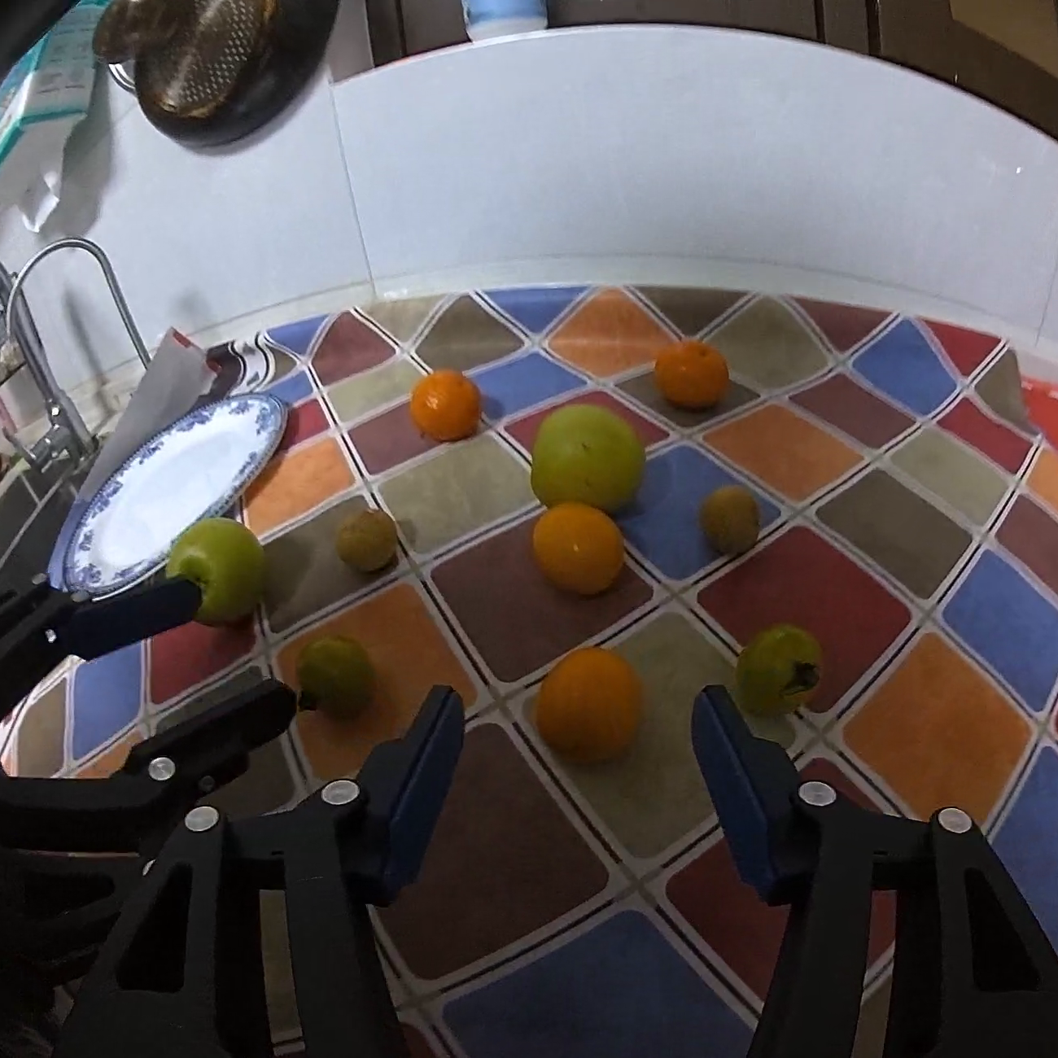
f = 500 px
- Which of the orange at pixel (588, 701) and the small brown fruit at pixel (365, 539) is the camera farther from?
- The small brown fruit.
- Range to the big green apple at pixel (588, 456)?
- 19.3 cm.
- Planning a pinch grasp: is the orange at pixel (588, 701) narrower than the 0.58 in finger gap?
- No.
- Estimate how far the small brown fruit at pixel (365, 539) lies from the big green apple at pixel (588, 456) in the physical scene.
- 10.0 cm.
